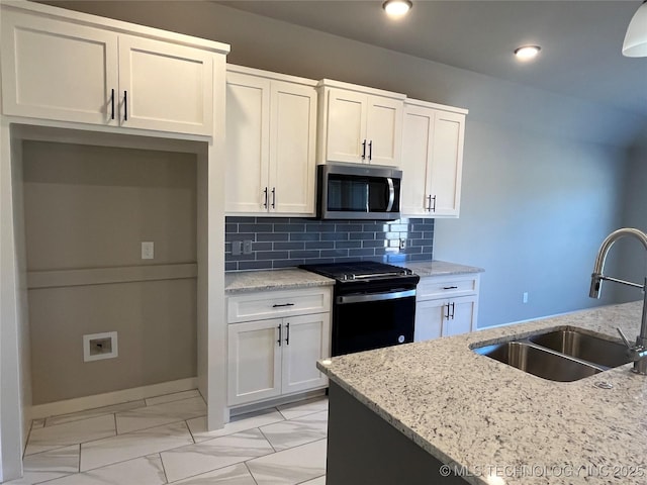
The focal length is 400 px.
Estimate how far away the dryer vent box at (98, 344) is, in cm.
271.5
